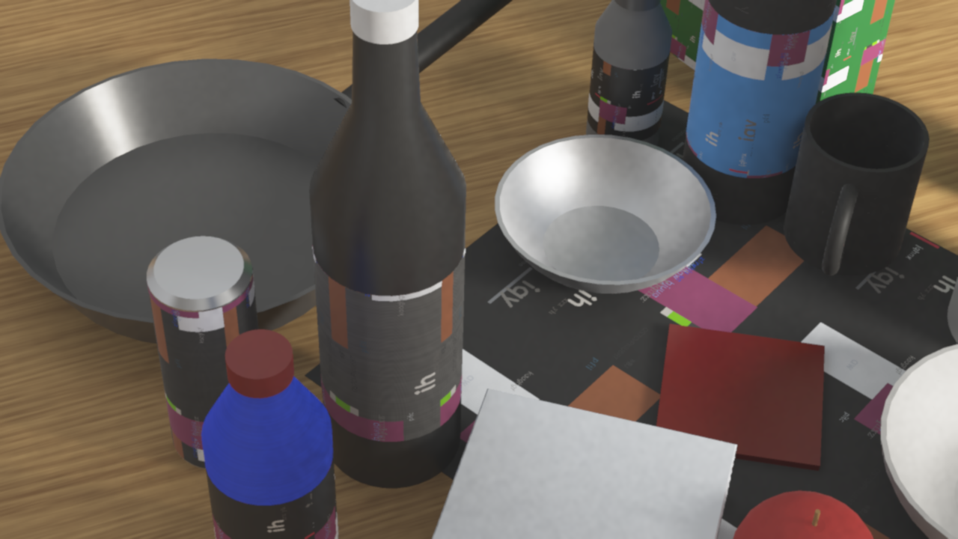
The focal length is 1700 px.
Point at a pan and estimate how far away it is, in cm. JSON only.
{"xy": [182, 177], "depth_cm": 109.7}
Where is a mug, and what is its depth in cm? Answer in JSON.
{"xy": [850, 199], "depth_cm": 99.0}
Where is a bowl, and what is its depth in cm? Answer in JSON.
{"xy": [605, 212], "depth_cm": 108.1}
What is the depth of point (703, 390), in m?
0.976
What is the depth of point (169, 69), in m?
1.114
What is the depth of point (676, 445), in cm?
89.4
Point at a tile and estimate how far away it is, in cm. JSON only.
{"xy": [745, 394], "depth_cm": 97.5}
